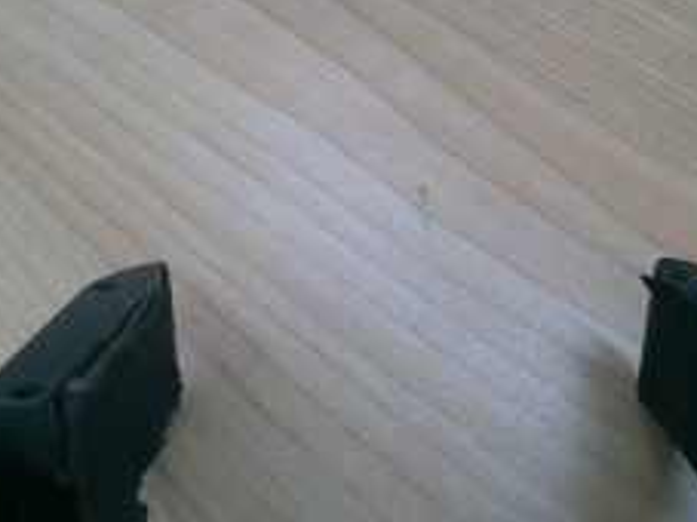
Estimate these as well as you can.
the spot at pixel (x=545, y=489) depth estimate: 9.7cm
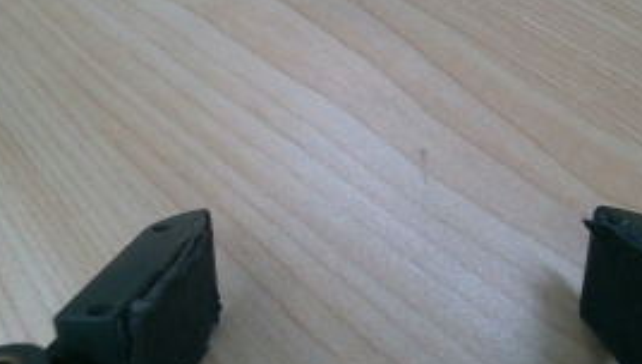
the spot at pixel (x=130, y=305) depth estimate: 6.4cm
